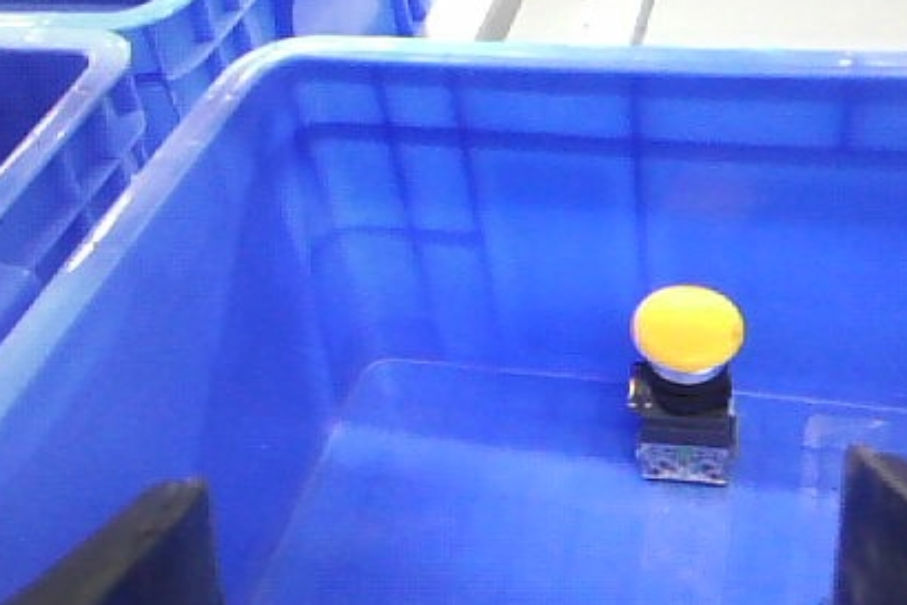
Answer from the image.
Hooking the yellow button @ 690,329 and towing it rightward across the picture would take it which way, toward the centre or away from the centre?
=> away from the centre
Quick one, camera's view: which side of the yellow button @ 690,329 is closer to the gripper, right or left?
=> left
